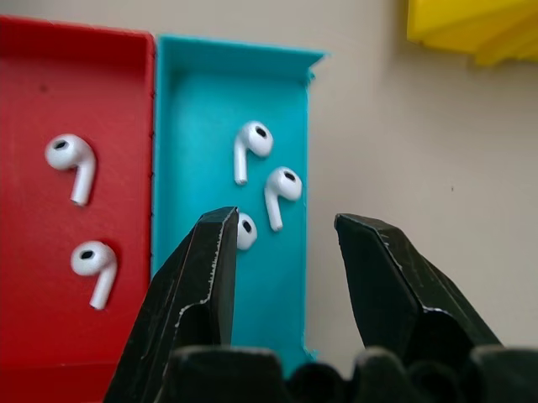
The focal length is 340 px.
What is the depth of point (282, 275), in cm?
17.2
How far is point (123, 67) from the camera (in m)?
0.155
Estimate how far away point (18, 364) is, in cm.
14.8
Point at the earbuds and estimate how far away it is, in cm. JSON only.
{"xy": [271, 177], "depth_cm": 16.8}
